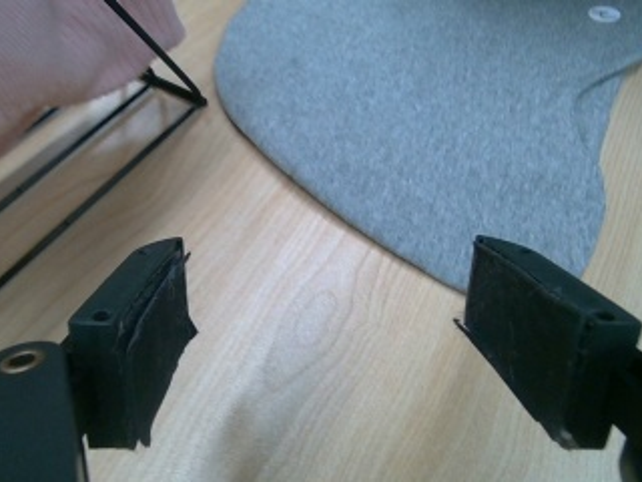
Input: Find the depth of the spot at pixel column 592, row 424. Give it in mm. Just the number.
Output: 75
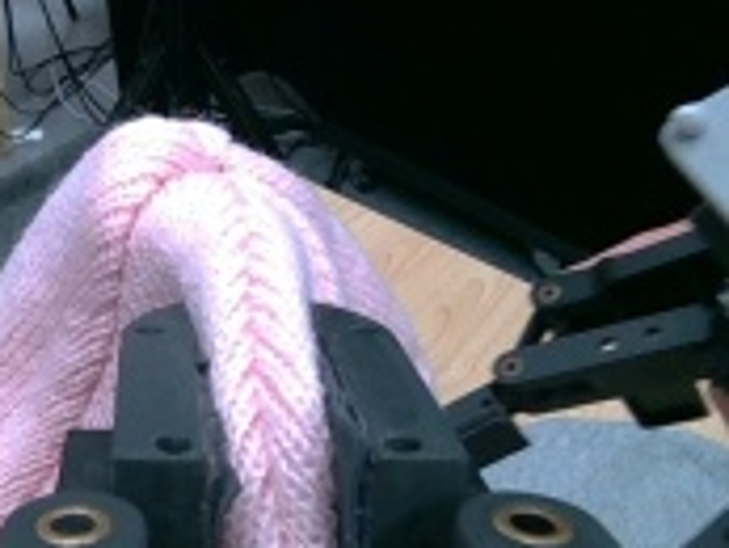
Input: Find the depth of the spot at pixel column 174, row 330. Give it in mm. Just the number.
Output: 101
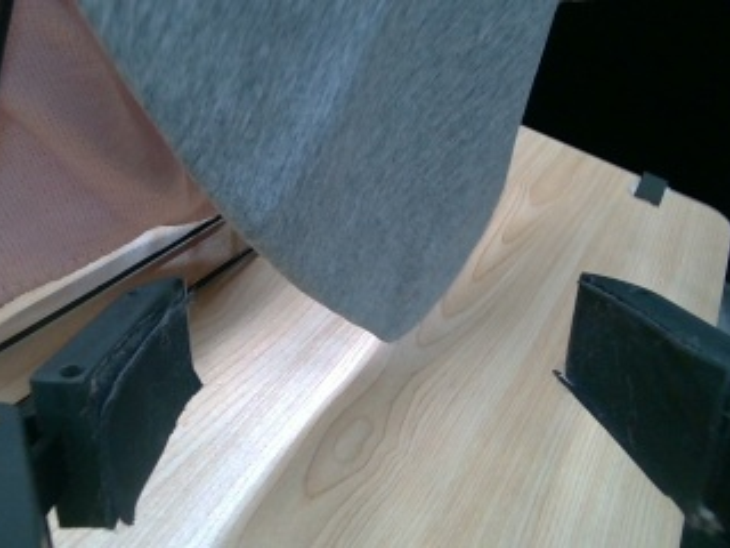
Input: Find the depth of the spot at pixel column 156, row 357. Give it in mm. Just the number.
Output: 81
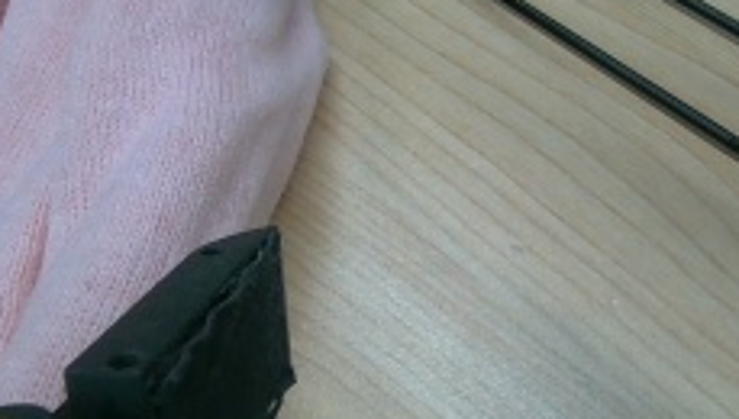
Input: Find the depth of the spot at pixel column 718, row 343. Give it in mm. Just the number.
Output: 135
